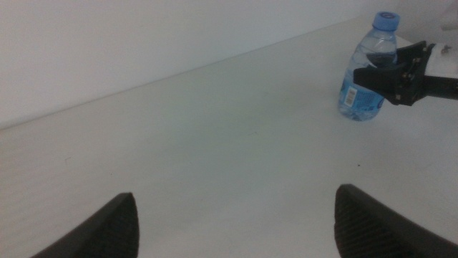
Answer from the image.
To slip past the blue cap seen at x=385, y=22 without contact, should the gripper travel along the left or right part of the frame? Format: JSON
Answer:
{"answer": "left"}
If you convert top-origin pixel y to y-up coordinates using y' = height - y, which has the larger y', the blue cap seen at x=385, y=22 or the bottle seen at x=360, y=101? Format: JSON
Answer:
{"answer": "the blue cap"}
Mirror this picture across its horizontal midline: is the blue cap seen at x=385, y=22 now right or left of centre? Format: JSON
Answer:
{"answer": "right"}
